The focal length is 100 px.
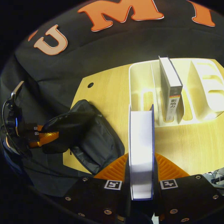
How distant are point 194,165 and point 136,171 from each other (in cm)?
30.2

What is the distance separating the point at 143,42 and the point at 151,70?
269mm

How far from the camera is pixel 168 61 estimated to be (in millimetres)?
220

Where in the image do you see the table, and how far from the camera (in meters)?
[90, 84], 0.723 meters

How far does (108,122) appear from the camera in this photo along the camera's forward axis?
1.587 feet

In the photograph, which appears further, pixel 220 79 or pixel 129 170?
pixel 220 79

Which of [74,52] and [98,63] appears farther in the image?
[98,63]

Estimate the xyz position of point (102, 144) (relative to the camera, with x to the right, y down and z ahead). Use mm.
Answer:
(-51, 163, 436)

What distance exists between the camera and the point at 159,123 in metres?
0.359

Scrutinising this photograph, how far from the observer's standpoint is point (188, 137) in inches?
10.83

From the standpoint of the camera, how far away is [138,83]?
1.377 ft

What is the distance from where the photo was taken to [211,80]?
0.191 m

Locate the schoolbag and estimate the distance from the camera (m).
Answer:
(88, 137), 0.480 m

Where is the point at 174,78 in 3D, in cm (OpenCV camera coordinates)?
(13.5, -8.8, 18.0)

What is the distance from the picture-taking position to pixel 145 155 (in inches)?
4.51

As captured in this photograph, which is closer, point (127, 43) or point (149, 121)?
point (149, 121)

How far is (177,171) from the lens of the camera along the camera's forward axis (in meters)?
0.072

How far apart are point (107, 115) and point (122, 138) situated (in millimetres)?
156

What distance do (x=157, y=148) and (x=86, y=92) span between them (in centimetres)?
60.7

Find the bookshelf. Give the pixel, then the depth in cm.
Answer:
(184,90), 36.1 cm
